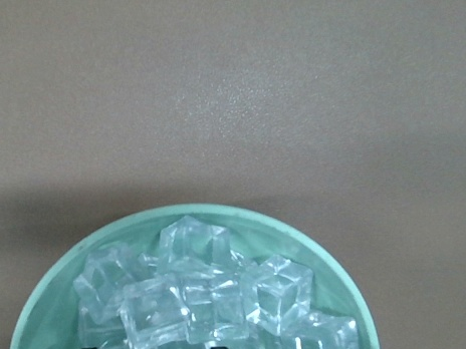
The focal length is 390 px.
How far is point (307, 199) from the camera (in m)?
0.183
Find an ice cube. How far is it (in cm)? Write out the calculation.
Position in the image: (153, 307)
Edges: (145, 281), (163, 343)
Size in pixels = sqrt((163 - 145)^2 + (343 - 281)^2) = 65 px
Real size ≈ 2.6 cm
Depth = focal length * real size / size in pixels = 390 * 2.6 / 65 = 15.6 cm
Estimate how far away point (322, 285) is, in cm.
14.9
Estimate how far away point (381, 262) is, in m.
0.189
